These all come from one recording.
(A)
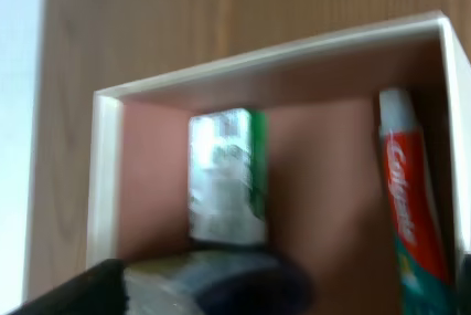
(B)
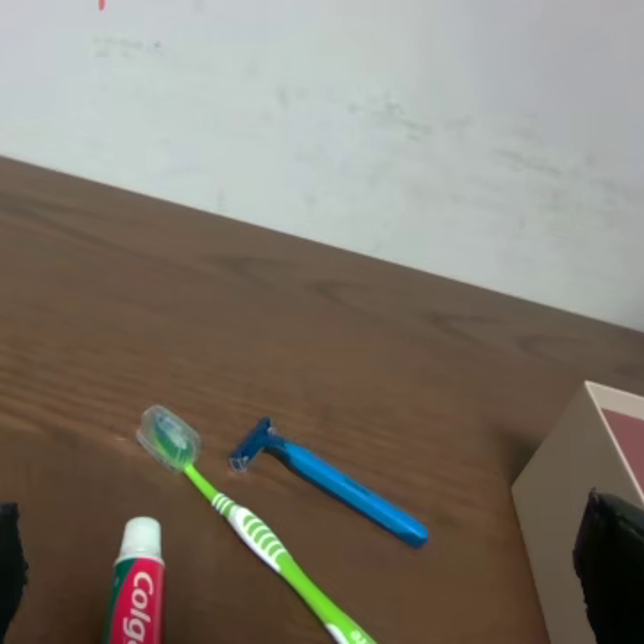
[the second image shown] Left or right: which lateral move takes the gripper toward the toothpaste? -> left
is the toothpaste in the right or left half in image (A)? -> right
